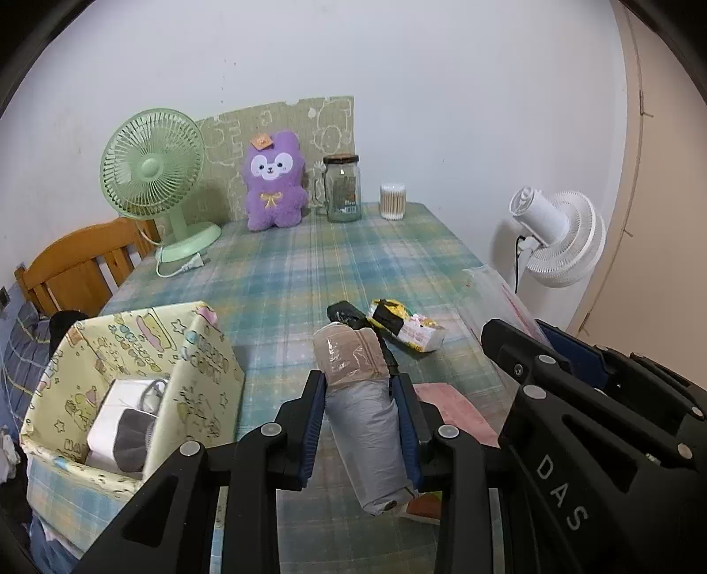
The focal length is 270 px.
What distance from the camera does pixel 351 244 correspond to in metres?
0.473

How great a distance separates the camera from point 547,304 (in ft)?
3.330

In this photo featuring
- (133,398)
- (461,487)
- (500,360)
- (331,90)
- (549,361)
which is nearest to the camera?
(461,487)

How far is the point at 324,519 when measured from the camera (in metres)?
0.151

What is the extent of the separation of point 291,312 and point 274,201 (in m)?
0.303

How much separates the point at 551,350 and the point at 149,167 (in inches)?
21.96

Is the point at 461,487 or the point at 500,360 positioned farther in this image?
the point at 500,360

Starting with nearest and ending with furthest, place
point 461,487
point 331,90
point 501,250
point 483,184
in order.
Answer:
1. point 461,487
2. point 331,90
3. point 483,184
4. point 501,250

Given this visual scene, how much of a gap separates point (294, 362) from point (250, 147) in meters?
0.500

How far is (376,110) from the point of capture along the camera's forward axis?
0.510 m

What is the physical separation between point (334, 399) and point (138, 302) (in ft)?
1.492

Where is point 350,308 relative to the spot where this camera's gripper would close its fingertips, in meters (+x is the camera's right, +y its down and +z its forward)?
(-0.006, -0.035, 0.140)

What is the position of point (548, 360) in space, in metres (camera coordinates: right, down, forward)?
(0.067, 0.018, 0.077)

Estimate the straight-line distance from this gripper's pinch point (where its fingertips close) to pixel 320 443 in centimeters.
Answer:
10.8

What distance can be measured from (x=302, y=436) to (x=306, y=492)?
0.451ft

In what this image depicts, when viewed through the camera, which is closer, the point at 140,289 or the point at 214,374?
the point at 214,374

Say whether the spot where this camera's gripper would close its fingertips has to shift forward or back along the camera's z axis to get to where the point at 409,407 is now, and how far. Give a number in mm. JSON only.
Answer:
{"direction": "back", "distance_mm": 39}

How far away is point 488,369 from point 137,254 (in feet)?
2.922

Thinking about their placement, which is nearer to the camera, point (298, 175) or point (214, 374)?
point (214, 374)

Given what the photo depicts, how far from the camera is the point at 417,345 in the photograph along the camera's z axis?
0.800 feet

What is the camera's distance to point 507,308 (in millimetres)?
123

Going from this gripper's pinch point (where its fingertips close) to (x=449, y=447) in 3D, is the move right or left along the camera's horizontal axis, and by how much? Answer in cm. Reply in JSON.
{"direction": "right", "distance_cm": 2.7}

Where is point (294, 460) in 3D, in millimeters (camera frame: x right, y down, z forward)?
(-18, 44, 69)

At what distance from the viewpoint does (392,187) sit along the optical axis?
53.0 cm

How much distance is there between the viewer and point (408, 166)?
1.987ft

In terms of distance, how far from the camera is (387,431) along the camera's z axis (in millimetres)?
100

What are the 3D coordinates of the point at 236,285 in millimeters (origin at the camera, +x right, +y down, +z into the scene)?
(-184, -37, 390)
